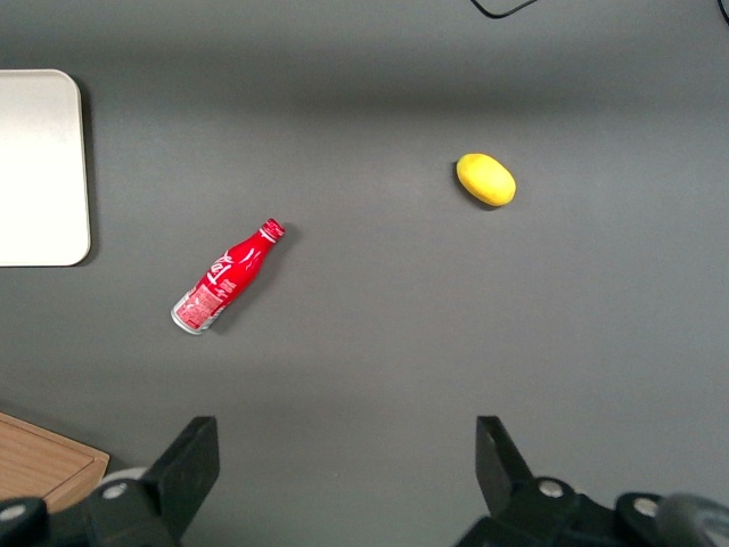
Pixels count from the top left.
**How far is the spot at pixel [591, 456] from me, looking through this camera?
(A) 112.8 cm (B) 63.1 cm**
(B) 63.1 cm

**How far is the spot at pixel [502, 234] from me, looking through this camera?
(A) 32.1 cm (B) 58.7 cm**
(B) 58.7 cm

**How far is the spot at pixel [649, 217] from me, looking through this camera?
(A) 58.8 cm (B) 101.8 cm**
(A) 58.8 cm

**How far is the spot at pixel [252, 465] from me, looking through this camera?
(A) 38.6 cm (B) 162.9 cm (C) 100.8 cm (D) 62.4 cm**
(D) 62.4 cm

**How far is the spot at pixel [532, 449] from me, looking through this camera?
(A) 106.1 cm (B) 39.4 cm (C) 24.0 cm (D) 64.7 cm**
(D) 64.7 cm

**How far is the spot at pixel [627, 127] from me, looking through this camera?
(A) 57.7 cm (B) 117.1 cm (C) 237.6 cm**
(A) 57.7 cm

